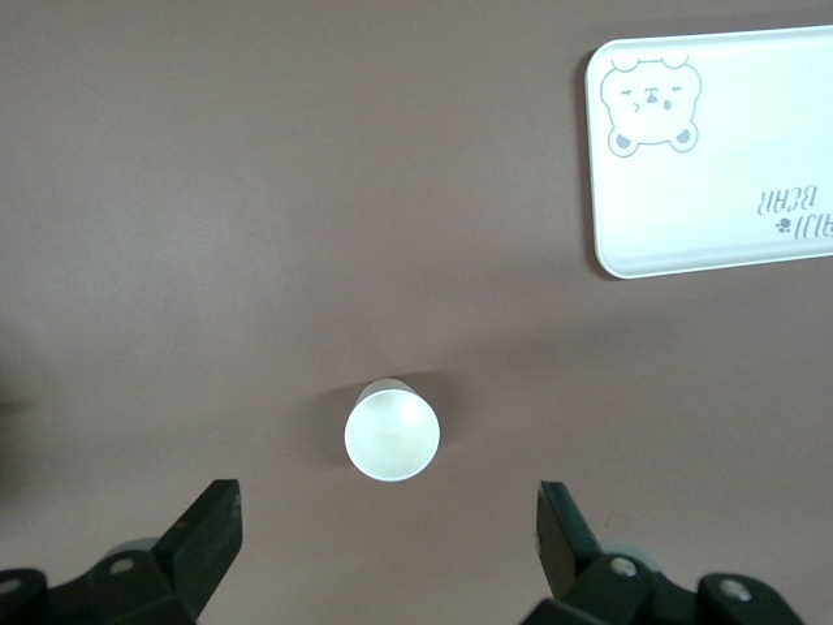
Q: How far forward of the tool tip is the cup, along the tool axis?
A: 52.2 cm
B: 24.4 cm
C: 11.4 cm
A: B
